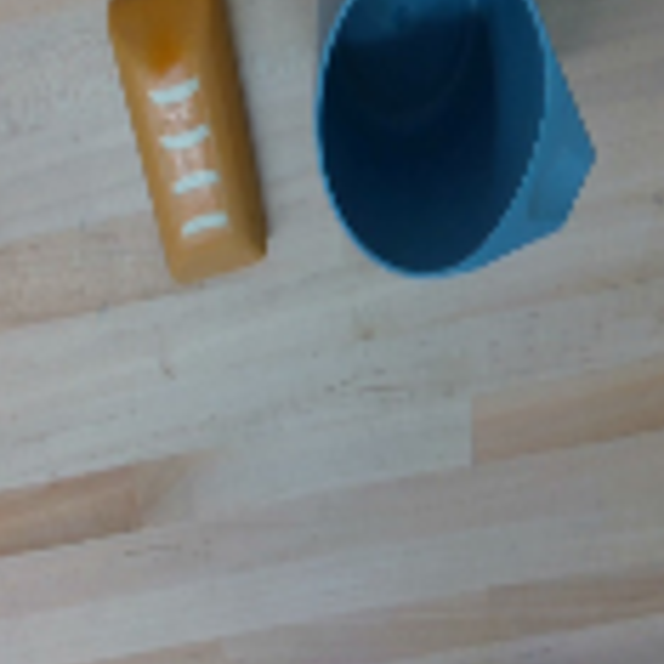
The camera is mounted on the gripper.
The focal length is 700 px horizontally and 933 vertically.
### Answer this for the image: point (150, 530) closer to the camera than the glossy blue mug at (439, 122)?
No

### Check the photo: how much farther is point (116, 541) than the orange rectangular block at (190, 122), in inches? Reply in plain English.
Taking the orange rectangular block at (190, 122) as the reference, point (116, 541) is farther away by 4.2 inches.

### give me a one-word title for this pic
tabletop

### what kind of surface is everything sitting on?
it's a light wooden surface made of joined planks.

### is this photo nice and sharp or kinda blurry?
it's pretty blurry and looks low resolution.

